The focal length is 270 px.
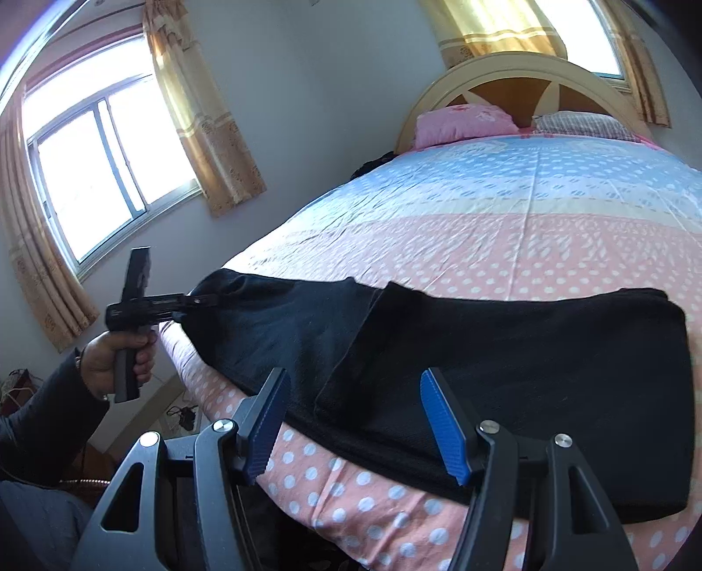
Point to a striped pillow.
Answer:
(579, 121)

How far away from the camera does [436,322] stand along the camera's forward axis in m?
0.199

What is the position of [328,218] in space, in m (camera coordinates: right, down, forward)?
(-0.066, -0.212, 0.664)

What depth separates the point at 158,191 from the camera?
3.762 feet

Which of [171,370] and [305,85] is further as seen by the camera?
[305,85]

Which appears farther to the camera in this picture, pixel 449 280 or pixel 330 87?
pixel 330 87

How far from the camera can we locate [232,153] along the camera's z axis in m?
1.301

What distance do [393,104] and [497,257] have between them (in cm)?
195.1

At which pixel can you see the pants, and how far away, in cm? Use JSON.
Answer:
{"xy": [504, 351], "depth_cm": 15.6}

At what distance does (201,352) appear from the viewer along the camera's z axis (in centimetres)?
31.1

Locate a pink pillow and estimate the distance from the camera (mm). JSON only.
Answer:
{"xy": [465, 123], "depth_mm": 1086}

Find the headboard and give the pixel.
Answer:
(517, 74)

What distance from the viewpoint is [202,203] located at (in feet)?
4.256

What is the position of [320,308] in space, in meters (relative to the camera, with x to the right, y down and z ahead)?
(-0.037, 0.007, 0.290)

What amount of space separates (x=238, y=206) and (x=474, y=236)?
1505 millimetres

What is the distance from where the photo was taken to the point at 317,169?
1871 mm

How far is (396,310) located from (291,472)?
14.6cm

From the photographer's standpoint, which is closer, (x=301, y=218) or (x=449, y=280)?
(x=449, y=280)

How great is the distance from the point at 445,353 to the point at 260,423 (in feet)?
0.448

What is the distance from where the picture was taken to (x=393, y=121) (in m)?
1.699

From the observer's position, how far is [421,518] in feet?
0.349
